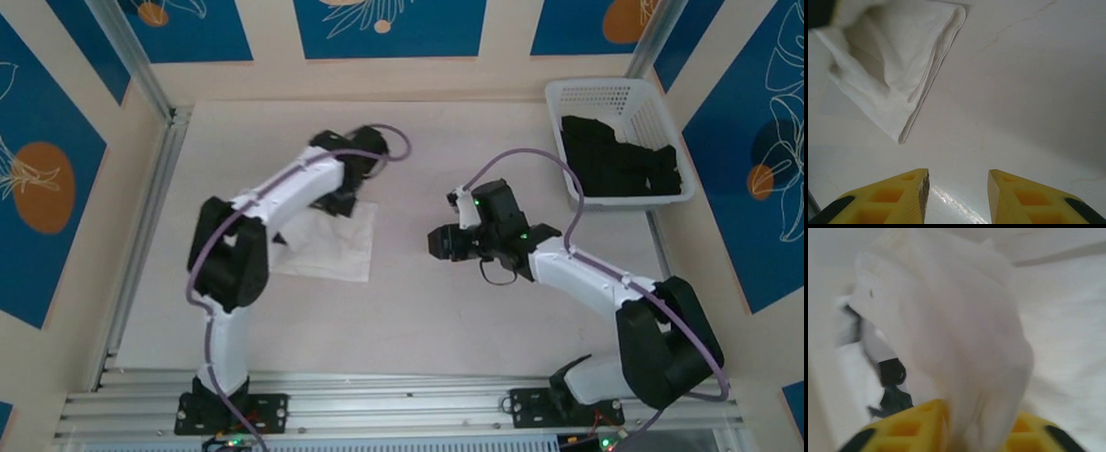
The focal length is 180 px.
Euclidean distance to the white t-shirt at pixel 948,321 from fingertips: 7.2 cm
